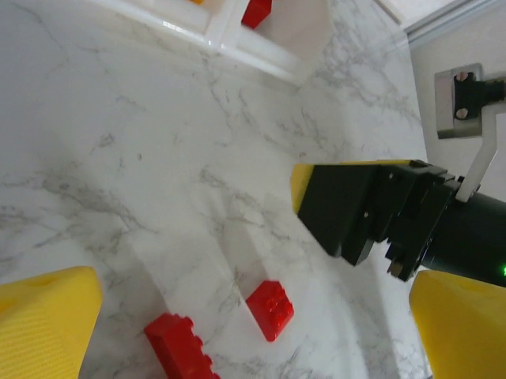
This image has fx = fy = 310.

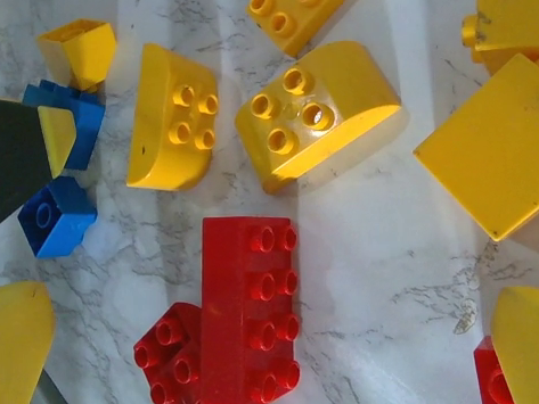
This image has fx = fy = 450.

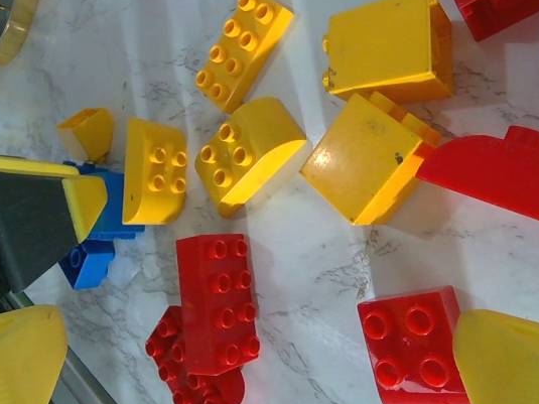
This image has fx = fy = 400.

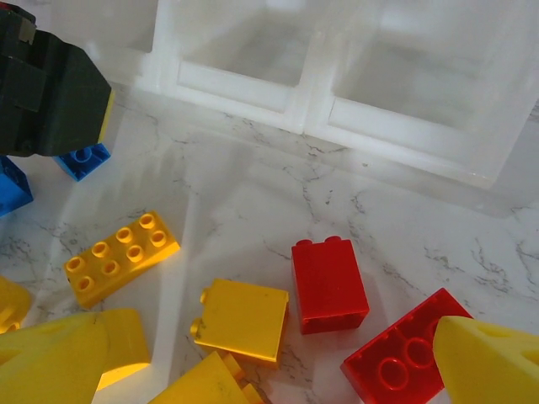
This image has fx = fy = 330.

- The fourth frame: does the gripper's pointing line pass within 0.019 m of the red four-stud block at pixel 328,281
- No.
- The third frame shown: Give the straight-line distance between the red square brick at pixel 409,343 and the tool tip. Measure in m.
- 0.071 m.
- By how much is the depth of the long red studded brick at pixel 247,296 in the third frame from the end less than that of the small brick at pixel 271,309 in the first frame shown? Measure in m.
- 0.122 m.
